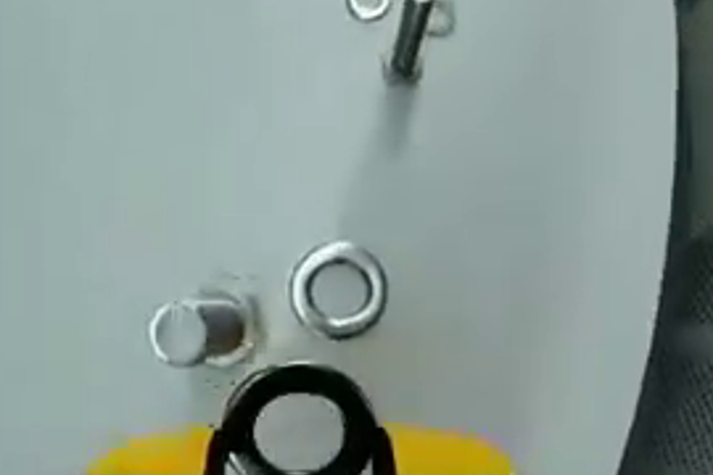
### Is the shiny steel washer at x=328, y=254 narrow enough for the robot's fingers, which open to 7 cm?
yes

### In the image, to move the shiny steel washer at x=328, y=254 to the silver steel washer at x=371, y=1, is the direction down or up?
up

